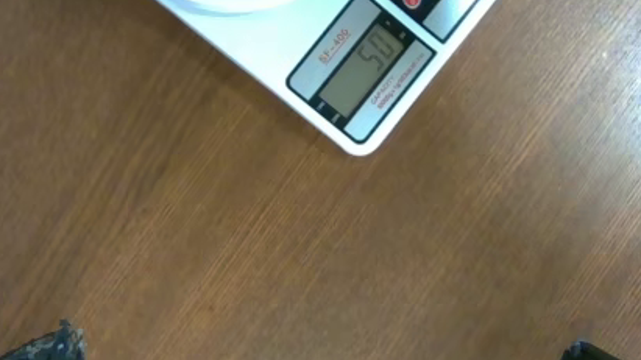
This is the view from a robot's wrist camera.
The spot at (88, 218) — depth? Answer in cm.
30.3 centimetres.
How far is the spot at (507, 284) from where the picture was taken? Answer in cm.
28.8 centimetres.
If I drew a straight line from the spot at (409, 314) to the spot at (116, 359), how long would it be? Answer in cm.
17.4 centimetres.
How far is the spot at (88, 218) from the spot at (584, 218)? Answer in cm.
29.1 centimetres.
Estimate the true distance between the spot at (298, 351) and the spot at (507, 284). Answer in cm.
12.6 centimetres.
Where along the depth axis is the spot at (409, 314), counting from the camera? Answer in cm.
29.0 centimetres.
